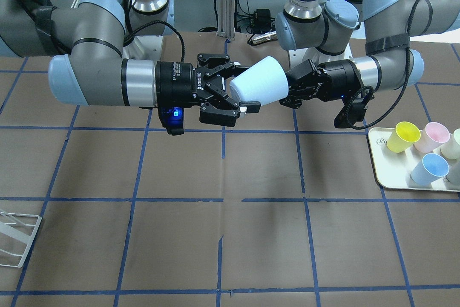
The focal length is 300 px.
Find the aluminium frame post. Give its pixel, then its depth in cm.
(225, 8), 109.4 cm
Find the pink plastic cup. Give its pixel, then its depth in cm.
(434, 134), 94.3 cm
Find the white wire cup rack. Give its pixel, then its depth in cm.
(0, 238), 76.9 cm
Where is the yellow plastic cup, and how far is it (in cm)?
(402, 138), 89.9 cm
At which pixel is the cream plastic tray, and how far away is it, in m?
(392, 170), 0.918 m
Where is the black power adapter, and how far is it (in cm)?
(262, 22), 222.2 cm
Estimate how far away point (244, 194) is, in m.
0.864
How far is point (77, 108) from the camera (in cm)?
98.6
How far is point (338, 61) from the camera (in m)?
0.574
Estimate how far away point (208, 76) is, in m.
0.508
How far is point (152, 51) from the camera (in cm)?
111.4
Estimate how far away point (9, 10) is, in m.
0.465
